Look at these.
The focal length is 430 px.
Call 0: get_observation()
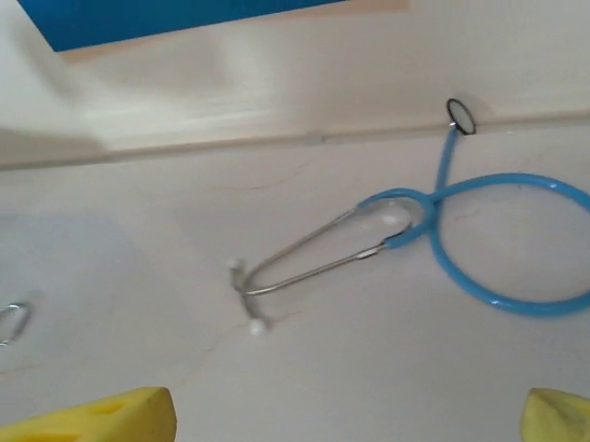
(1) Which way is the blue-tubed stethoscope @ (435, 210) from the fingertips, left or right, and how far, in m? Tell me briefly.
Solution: I'd say 0.074 meters right.
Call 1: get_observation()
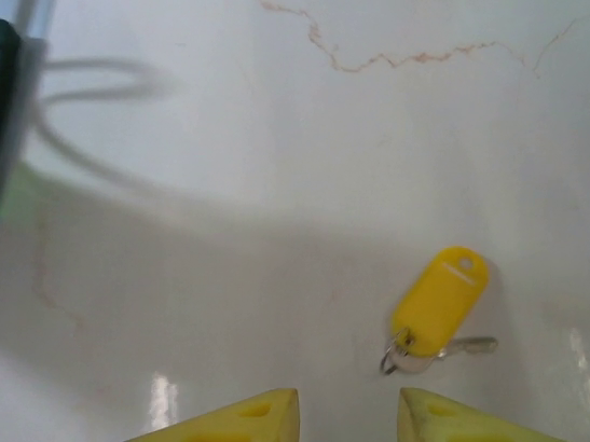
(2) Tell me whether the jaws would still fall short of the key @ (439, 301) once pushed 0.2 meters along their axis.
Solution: no
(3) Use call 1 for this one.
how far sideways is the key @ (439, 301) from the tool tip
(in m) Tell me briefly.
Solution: It comes to 0.034 meters right.
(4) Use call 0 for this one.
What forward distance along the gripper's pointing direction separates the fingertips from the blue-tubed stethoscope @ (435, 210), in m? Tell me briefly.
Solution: 0.270 meters or so.
